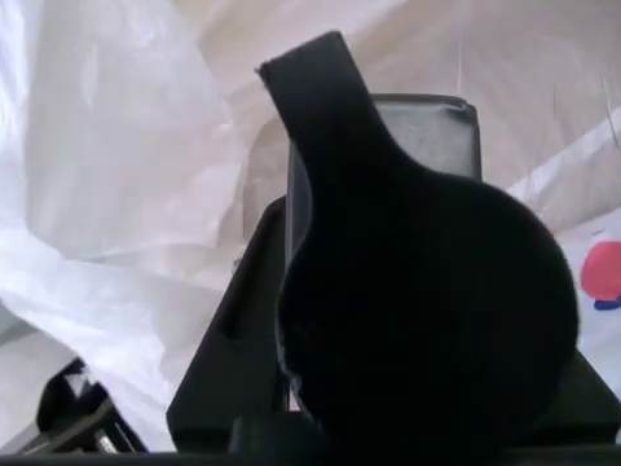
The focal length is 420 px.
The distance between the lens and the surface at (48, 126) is 4 inches.
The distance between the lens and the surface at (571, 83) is 7 inches.
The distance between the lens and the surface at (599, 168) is 7 inches.
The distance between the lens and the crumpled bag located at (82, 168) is 5 inches.
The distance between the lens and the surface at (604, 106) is 7 inches.
